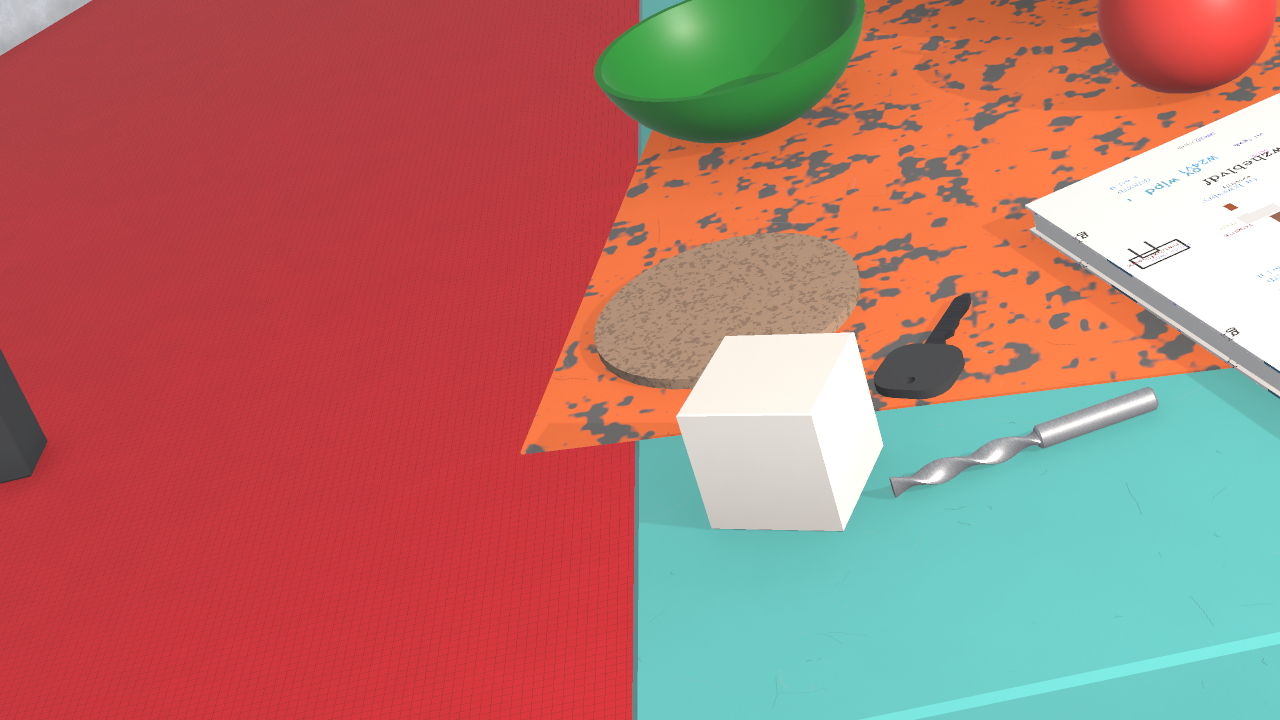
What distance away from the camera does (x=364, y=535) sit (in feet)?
6.237

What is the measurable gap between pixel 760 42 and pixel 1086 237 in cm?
25.3

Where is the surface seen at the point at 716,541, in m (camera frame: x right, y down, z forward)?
(0.023, 0.054, 0.589)

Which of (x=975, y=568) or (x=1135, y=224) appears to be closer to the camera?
(x=975, y=568)

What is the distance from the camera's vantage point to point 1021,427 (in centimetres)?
59.6

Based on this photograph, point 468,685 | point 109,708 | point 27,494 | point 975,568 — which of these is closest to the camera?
point 975,568

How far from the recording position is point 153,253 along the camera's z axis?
2.633 metres

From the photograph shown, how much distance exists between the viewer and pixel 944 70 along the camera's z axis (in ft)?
2.706

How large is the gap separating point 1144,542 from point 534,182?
199.1 cm

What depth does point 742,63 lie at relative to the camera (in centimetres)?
86.9

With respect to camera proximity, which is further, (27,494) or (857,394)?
(27,494)

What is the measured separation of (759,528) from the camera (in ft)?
1.926

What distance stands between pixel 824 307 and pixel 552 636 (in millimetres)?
1046

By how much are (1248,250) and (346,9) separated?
2804mm

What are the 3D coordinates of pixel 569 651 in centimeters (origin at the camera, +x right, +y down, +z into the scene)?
(-5.9, 24.3, 166.1)

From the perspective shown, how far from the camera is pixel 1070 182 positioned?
71.4 centimetres

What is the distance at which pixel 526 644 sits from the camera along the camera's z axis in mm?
1685

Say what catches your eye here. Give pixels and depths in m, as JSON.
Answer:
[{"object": "key", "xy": [925, 360], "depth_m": 0.634}, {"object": "coaster", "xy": [721, 301], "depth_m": 0.702}]
